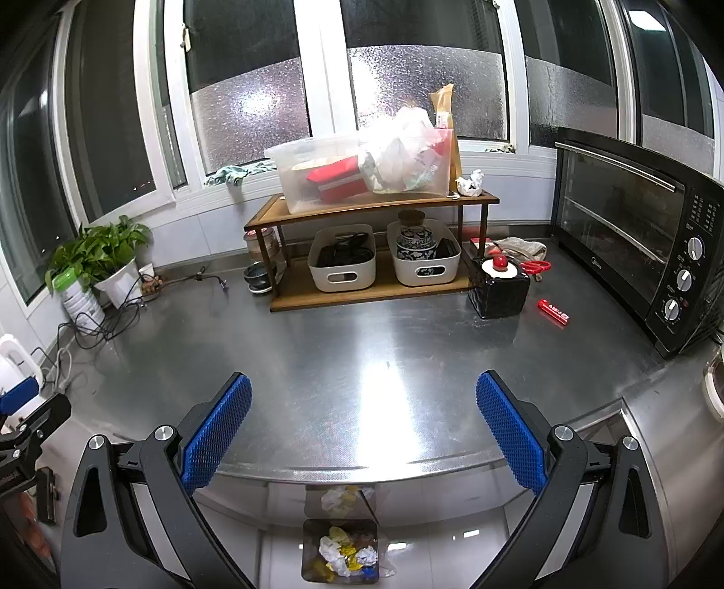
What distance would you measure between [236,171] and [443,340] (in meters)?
0.647

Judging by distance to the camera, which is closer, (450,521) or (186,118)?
(186,118)

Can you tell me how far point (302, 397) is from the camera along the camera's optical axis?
383 millimetres

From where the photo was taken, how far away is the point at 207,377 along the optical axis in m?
0.426

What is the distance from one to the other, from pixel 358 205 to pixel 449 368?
0.307m

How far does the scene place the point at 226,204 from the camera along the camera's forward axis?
26.07 inches

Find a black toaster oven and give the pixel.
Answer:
(634, 236)

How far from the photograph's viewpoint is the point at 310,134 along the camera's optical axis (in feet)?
2.008

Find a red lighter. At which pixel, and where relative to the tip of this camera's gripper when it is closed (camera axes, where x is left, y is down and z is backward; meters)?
[553, 311], offset (-0.366, -0.010, -0.311)

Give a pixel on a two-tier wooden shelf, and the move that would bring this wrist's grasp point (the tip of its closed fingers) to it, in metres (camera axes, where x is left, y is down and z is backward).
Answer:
[376, 206], offset (-0.024, -0.191, -0.326)

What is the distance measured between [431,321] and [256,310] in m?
0.365

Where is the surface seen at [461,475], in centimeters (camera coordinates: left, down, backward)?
(-12.1, 21.3, -27.0)

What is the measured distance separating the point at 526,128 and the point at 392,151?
1.531ft

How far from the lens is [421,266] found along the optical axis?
1.738 feet

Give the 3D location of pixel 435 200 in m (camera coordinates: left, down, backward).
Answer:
(-0.130, -0.170, -0.454)

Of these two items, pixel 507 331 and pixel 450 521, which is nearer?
pixel 507 331

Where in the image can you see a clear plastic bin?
(326,177)

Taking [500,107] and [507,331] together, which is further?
[500,107]

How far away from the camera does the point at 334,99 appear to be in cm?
55.2

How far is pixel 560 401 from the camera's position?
30.6cm

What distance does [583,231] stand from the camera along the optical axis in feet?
1.793

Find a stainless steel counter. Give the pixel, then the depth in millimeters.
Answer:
(362,335), 477 millimeters

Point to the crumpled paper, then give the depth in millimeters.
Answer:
(469, 182), 458 millimeters
